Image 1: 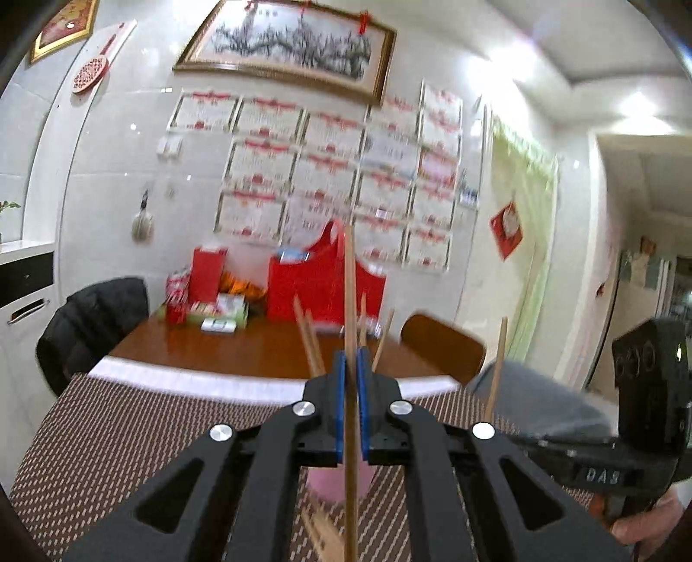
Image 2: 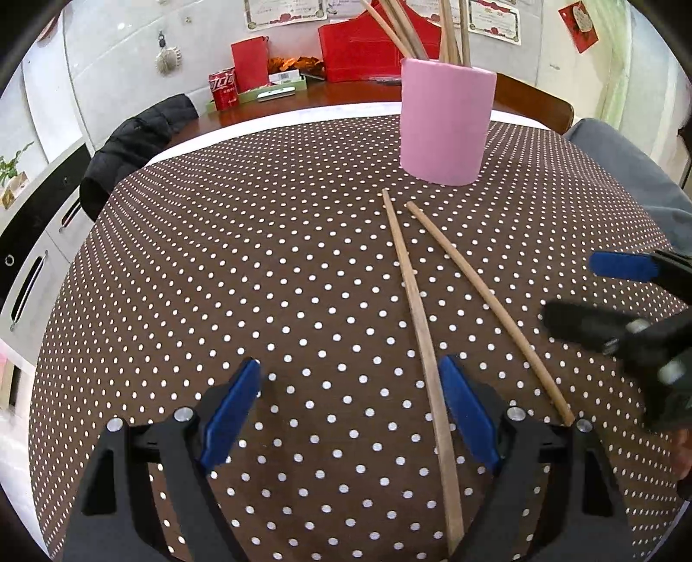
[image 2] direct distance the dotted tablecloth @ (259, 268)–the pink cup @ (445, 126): 17.6 centimeters
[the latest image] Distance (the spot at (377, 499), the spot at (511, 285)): 14.3 centimeters
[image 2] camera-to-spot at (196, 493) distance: 4.0 centimeters
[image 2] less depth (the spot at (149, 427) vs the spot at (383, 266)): the spot at (149, 427)
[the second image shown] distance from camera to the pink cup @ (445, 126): 17.0 centimeters
